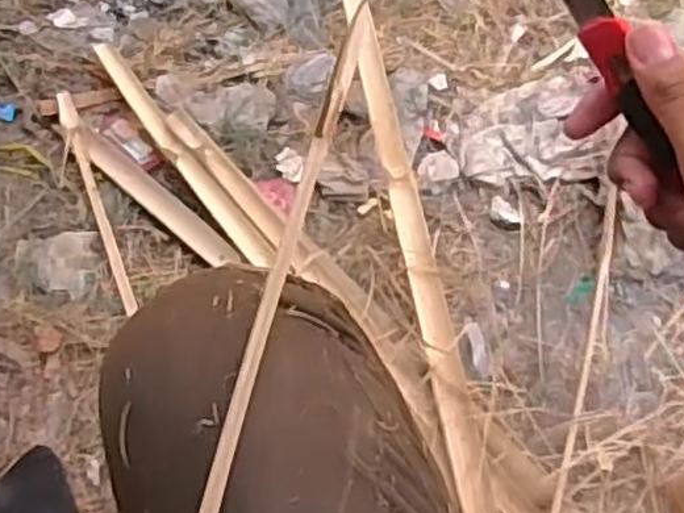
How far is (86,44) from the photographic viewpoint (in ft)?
3.332

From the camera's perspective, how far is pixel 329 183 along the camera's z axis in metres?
0.932

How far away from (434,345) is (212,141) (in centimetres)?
32.1

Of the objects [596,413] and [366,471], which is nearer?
[366,471]

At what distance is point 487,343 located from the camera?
2.797ft

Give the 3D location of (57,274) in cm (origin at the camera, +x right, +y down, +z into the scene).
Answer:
(-29.7, 1.7, 85.6)

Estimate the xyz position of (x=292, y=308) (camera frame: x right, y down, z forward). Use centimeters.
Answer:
(-2.4, 2.2, 40.0)

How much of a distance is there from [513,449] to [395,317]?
156 millimetres

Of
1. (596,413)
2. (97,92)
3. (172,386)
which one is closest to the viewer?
(172,386)

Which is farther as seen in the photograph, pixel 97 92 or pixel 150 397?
pixel 97 92

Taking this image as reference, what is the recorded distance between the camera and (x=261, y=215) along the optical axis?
0.890 meters

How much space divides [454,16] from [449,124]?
0.580ft

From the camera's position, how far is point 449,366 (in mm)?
808

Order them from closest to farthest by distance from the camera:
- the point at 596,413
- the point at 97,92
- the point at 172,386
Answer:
the point at 172,386
the point at 596,413
the point at 97,92

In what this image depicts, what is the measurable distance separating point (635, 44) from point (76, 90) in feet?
2.550

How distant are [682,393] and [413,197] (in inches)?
11.90

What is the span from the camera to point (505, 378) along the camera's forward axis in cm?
85.1

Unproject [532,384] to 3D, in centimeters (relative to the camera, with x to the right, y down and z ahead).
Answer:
(17.7, 11.6, 85.4)

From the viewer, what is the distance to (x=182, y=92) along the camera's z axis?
0.974 m

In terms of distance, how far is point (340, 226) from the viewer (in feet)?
3.035

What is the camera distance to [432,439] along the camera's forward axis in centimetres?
79.0

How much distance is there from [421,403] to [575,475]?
0.147 m
